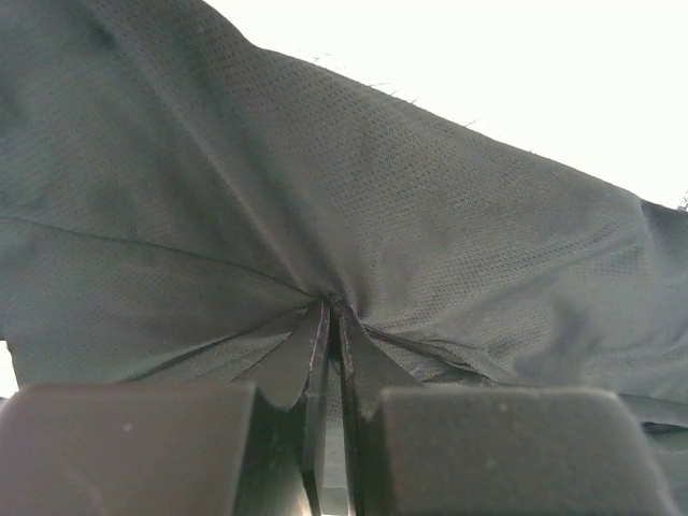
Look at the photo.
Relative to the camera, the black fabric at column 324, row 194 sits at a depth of 0.13 metres.
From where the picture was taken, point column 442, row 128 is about 0.12 metres away.
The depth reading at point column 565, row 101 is 0.12 metres.
